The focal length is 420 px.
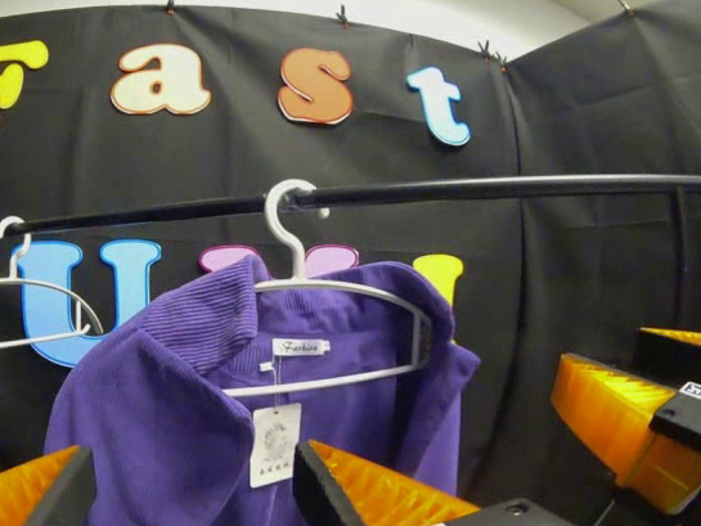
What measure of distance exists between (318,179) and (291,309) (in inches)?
26.54

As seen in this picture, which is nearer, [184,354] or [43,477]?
[43,477]

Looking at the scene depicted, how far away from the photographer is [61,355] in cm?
73.3

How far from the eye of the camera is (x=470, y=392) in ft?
3.664

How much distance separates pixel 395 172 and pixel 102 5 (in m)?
1.035

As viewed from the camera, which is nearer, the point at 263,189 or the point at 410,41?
the point at 263,189

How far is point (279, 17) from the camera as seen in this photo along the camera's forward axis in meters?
1.056

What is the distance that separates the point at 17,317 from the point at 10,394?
228 millimetres

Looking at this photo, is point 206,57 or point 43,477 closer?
point 43,477

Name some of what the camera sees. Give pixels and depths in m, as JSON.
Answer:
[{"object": "rail", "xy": [489, 189], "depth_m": 0.312}, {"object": "purple jacket", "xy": [193, 481], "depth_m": 0.280}]

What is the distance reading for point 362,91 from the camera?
1088mm

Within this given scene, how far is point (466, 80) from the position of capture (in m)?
1.230

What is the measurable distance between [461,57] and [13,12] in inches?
60.57

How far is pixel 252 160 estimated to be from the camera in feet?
3.123

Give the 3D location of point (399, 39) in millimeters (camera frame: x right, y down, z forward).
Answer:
(235, -816, 1192)

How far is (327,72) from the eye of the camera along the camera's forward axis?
1.061m

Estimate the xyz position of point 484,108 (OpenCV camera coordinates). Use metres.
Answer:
(0.481, -0.540, 1.222)

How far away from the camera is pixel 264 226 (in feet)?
3.055
